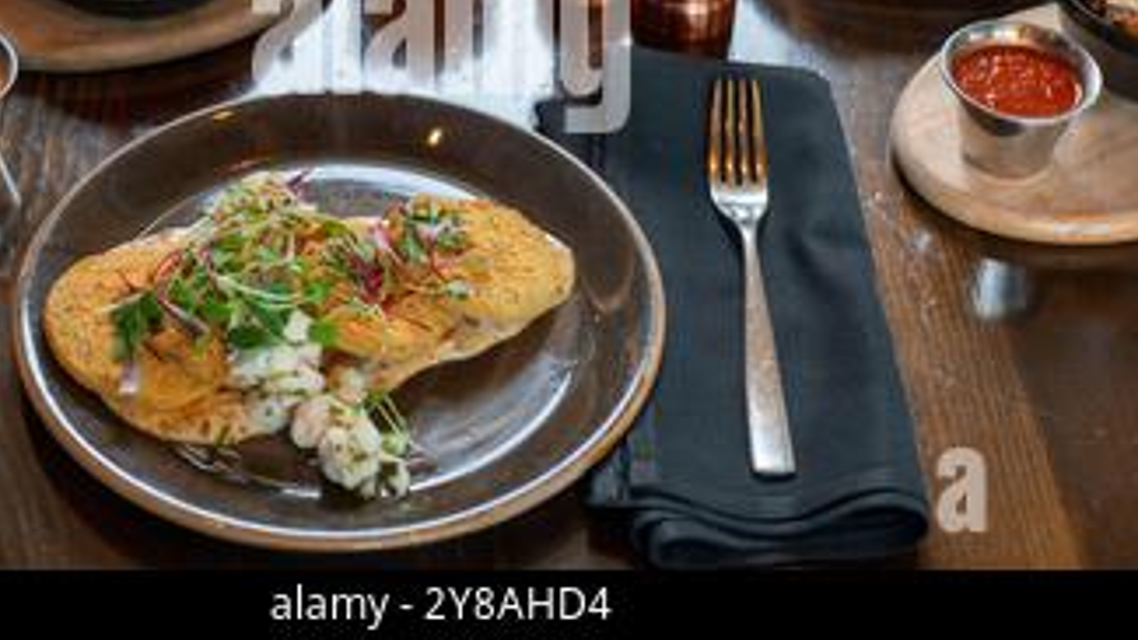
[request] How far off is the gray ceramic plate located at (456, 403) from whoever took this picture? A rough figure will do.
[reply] 4 ft
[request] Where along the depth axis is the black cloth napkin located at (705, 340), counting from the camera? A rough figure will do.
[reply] 4 ft
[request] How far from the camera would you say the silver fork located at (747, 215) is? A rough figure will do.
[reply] 4 ft
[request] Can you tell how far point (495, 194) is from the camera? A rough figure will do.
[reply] 4 ft
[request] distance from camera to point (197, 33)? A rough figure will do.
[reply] 4 ft
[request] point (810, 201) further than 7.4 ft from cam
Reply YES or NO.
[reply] NO
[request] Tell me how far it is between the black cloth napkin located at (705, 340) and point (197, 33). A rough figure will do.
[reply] 1 ft
